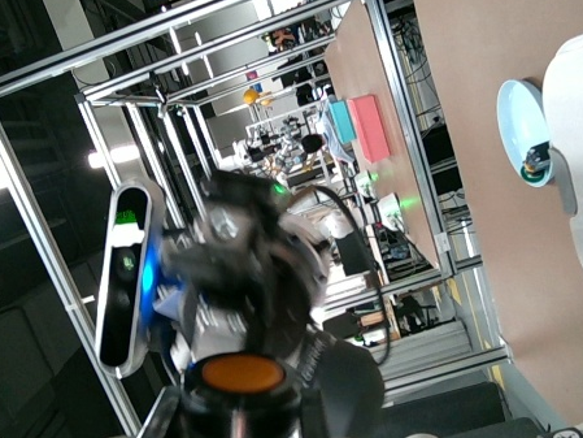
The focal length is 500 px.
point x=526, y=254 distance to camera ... 40.8 in.
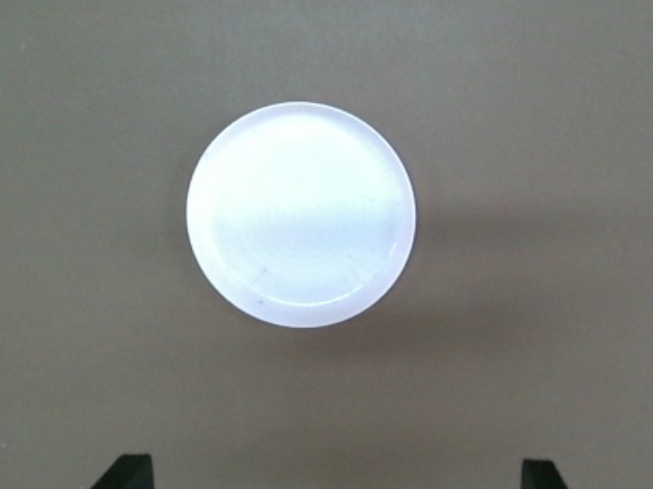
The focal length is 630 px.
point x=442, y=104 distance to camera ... 19.8 in.
